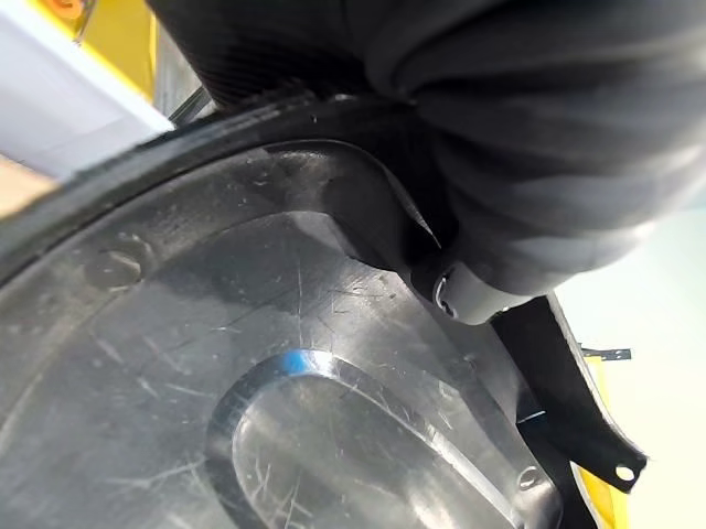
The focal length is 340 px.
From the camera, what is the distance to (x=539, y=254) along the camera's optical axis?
0.217 ft

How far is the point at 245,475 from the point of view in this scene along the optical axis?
5.04 inches

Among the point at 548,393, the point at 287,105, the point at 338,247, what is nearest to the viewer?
the point at 287,105

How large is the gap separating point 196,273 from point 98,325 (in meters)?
0.033

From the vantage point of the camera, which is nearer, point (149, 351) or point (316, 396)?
point (149, 351)

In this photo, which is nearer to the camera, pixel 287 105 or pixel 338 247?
pixel 287 105

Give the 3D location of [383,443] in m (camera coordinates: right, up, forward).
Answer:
(0.010, -0.070, 0.152)

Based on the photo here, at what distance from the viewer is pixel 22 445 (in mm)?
98

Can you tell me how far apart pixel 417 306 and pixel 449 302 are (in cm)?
4.8

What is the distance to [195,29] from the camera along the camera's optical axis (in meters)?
0.069

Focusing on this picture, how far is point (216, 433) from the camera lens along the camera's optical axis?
0.125 metres

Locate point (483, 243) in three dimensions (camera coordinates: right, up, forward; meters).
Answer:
(0.026, 0.009, 0.072)

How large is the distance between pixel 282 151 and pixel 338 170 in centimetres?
1.8

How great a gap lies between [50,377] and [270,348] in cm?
6.5

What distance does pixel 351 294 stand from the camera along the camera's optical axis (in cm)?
13.6

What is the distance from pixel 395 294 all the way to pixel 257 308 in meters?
0.055

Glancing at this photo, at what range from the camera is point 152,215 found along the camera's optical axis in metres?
0.100

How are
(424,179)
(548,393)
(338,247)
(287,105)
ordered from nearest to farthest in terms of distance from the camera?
(287,105)
(424,179)
(338,247)
(548,393)

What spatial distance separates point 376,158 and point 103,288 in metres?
0.092

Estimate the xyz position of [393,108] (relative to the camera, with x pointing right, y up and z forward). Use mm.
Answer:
(8, 44, 85)

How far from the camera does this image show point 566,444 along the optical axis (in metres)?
0.186

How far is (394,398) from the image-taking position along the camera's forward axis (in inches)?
5.90
